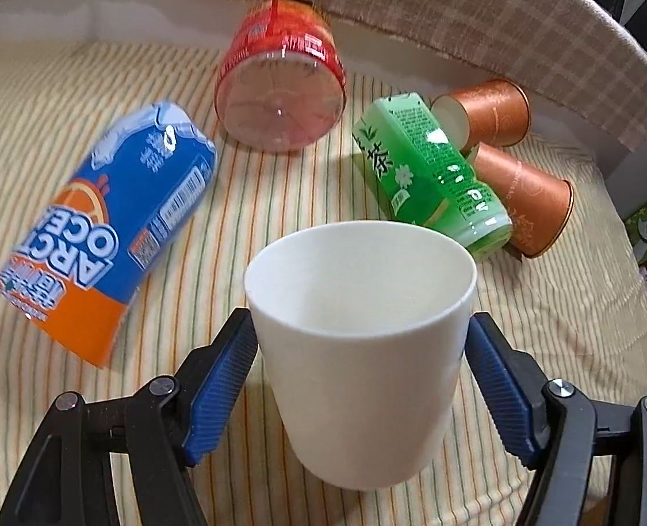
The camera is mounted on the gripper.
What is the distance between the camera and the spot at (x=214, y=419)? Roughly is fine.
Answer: 8 cm
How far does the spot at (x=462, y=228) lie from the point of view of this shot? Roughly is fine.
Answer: 19 cm
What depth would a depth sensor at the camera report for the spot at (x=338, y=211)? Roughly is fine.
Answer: 24 cm
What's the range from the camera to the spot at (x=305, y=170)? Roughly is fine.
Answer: 25 cm
